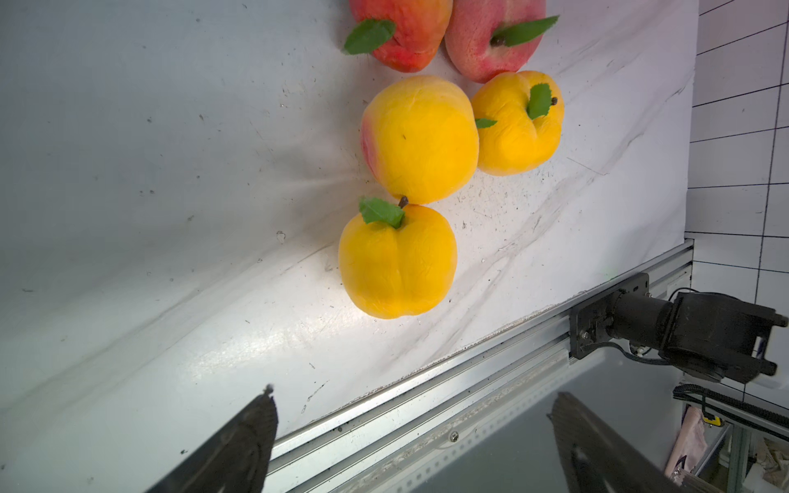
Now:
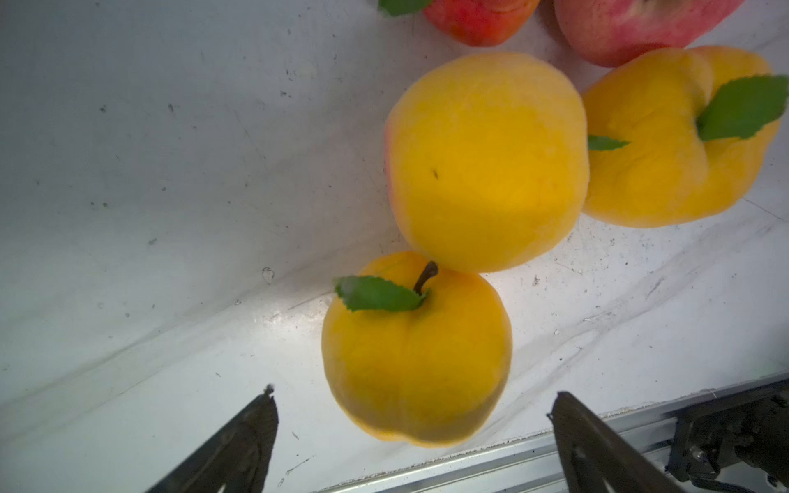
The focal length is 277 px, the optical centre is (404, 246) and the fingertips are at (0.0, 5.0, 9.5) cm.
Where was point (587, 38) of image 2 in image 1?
[467, 67]
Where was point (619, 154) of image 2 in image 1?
[493, 129]
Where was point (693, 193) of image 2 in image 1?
[533, 147]
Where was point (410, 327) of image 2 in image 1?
[397, 234]
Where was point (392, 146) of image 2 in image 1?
[374, 128]
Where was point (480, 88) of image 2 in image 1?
[419, 93]
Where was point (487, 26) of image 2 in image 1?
[412, 61]
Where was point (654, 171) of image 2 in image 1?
[511, 136]
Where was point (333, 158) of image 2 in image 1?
[320, 148]
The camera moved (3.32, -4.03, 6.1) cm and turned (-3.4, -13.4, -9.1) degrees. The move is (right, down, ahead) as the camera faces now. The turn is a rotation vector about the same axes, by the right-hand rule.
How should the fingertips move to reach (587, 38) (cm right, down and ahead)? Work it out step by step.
Same point in image 1: (467, 67)
Lens distortion: small
Corrected for the turn = (467, 67) rotated by (3.4, 13.4, 9.1) degrees = (579, 42)
Disparity in x = 579 - 587 = -8 px, too small to triangulate
Estimated depth: about 12.4 cm
Right of the camera: about 8.2 cm
Down from the camera: about -8.8 cm
From the fingertips = (right, down, depth) - fingertips = (8.2, -8.8, 12.4) - (0.0, 5.0, 9.5) = (8.2, -13.8, 2.9) cm
Would closing now pinch that exact spot? no
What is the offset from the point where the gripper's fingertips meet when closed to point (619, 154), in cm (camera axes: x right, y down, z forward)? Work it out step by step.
Same point in image 1: (493, 129)
Lens distortion: small, but non-square pixels can throw off triangulation
Estimated depth: about 11.2 cm
Right of the camera: about 8.6 cm
Down from the camera: about -3.5 cm
From the fingertips = (right, down, depth) - fingertips = (8.6, -3.5, 11.2) - (0.0, 5.0, 9.5) = (8.6, -8.5, 1.7) cm
Would closing now pinch that exact spot? no
